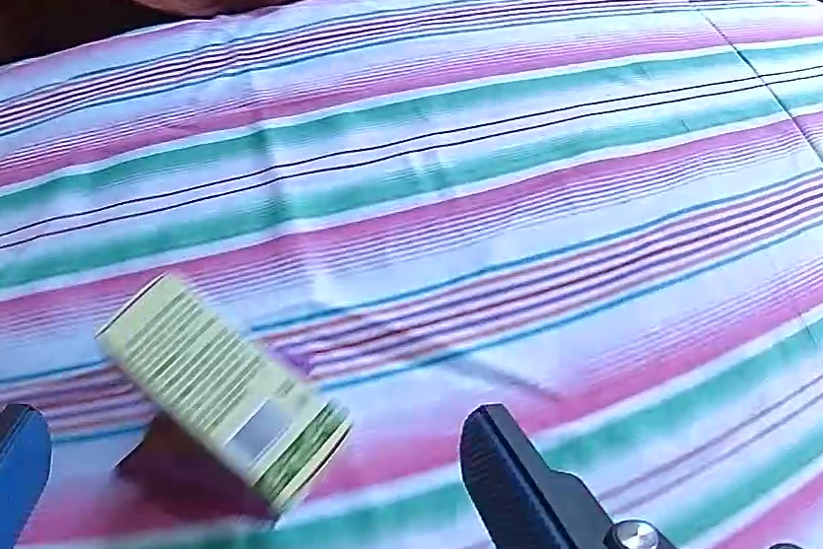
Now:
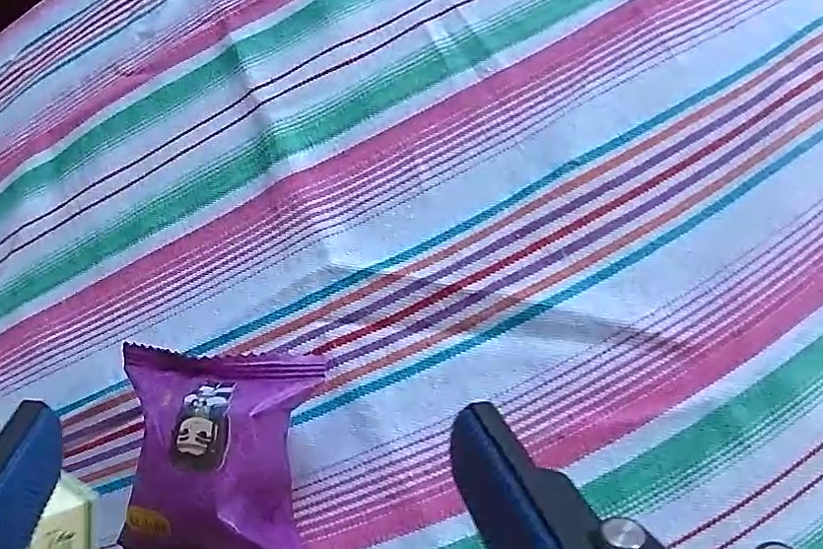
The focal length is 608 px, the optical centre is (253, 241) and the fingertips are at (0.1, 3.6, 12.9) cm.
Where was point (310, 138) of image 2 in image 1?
[312, 212]
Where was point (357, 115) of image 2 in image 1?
[349, 204]
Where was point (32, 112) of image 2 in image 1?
[77, 130]
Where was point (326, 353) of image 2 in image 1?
[301, 359]
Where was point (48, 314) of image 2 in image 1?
[67, 291]
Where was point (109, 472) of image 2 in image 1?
[111, 421]
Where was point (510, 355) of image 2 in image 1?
[432, 381]
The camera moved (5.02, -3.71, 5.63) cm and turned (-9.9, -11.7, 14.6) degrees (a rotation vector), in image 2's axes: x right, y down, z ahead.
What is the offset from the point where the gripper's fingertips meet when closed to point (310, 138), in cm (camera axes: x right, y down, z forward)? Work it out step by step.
Match in image 1: (312, 212)
Lens distortion: small
Corrected for the turn = (312, 212) rotated by (9.9, 11.7, -14.6) degrees = (420, 71)
Disparity in x = 420 − 310 = 110 px
Pixels from centre = 420 − 253 = 167 px
Depth = (focal length × move right − pixels from centre × move ahead) ÷ disparity = (608 × 5.02 − 167 × 5.63) ÷ 110 = (3052.16 − 940.21) ÷ 110 = 2111.95 ÷ 110 = 19.2 cm
Right of the camera = (x − centre x) × depth ÷ focal length = (310 − 253) × 19.2 ÷ 608 = 1.8 cm
Down from the camera = (y − centre y) × depth ÷ focal length = (138 − 241) × 19.2 ÷ 608 = -3.3 cm
From the fingertips = (right, down, depth) − fingertips = (1.8, -3.3, 19.2) − (0.1, 3.6, 12.9) = (1.7, -6.9, 6.3) cm
Between the fingers? no
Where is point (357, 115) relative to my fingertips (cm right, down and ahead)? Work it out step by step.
Match in image 1: (349, 204)
Lens distortion: small
Corrected for the turn = (349, 204) rotated by (9.9, 11.7, -14.6) degrees = (458, 50)
Disparity in x = 458 − 357 = 101 px
Pixels from centre = 458 − 253 = 205 px
Depth = (focal length × move right − pixels from centre × move ahead) ÷ disparity = (608 × 5.02 − 205 × 5.63) ÷ 101 = (3052.16 − 1154.15) ÷ 101 = 1898.01 ÷ 101 = 18.8 cm
Right of the camera = (x − centre x) × depth ÷ focal length = (357 − 253) × 18.8 ÷ 608 = 3.2 cm
Down from the camera = (y − centre y) × depth ÷ focal length = (115 − 241) × 18.8 ÷ 608 = -3.9 cm
From the fingertips = (right, down, depth) − fingertips = (3.2, -3.9, 18.8) − (0.1, 3.6, 12.9) = (3.1, -7.5, 5.9) cm
Between the fingers? no
